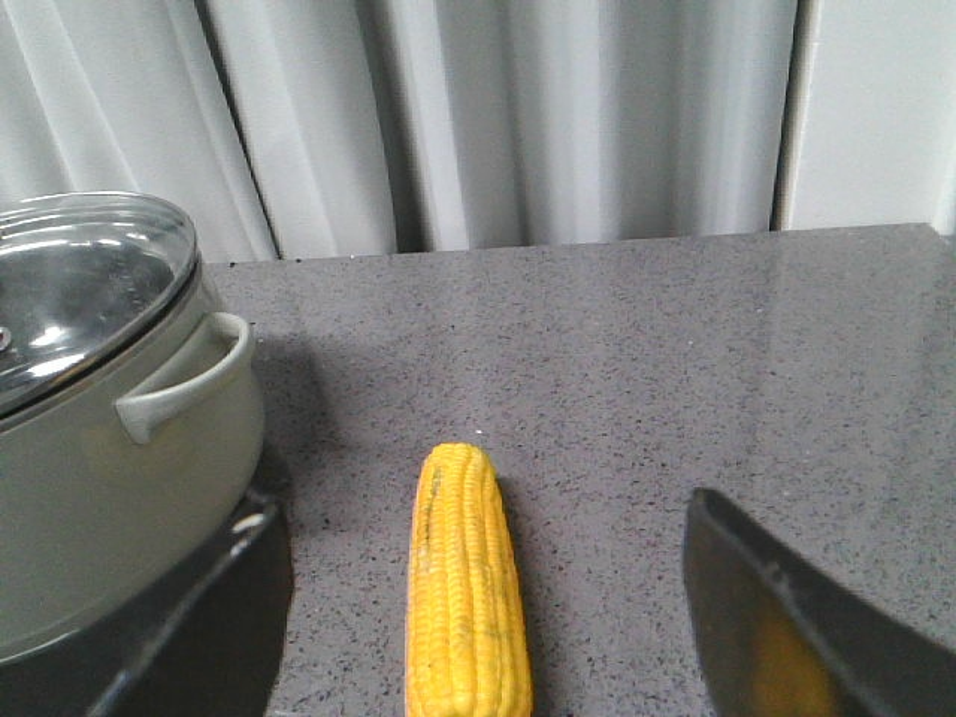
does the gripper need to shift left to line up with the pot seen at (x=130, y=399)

Yes.

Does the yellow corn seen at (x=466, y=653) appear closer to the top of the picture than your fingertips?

No.

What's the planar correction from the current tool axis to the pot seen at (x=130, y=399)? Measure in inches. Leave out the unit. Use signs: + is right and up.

-5.8, -2.4

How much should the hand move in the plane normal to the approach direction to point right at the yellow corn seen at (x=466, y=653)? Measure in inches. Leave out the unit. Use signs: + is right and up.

-0.2, -5.3

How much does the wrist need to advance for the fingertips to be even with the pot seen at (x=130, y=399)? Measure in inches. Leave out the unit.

7.3

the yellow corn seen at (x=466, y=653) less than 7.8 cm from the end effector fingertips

No.

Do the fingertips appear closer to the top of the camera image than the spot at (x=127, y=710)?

Yes.

